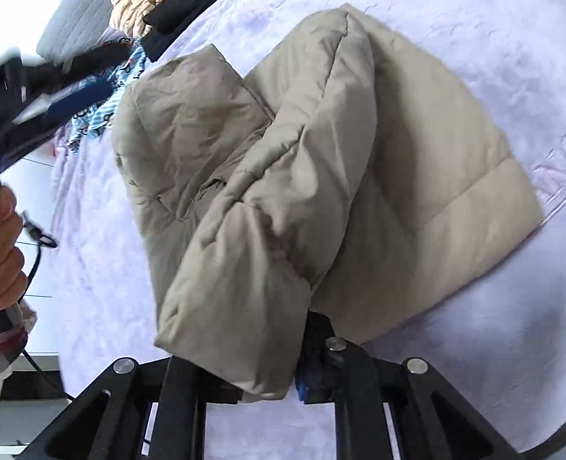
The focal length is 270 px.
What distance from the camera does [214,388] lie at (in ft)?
0.220

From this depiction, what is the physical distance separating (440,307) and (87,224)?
0.778 m

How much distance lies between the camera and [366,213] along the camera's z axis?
165 millimetres

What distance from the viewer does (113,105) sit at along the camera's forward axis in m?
0.602

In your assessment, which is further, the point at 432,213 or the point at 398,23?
the point at 398,23

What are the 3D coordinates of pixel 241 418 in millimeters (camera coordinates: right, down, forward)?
(-37, 185, 214)

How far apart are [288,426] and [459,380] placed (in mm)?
142

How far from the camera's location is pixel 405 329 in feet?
0.558

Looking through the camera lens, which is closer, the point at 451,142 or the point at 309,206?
the point at 309,206

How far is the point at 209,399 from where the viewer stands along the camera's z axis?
0.214 ft

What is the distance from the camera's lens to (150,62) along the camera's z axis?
578mm

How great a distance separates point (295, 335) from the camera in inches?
3.24

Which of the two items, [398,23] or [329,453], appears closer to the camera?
[329,453]

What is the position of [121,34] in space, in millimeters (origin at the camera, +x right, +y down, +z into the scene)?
(-756, -935, 849)

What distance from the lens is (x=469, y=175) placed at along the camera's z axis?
12.9 centimetres

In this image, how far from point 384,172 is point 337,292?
0.084 metres

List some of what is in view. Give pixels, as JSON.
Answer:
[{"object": "jacket", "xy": [341, 145]}]

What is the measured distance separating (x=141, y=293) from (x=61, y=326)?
2.094 feet
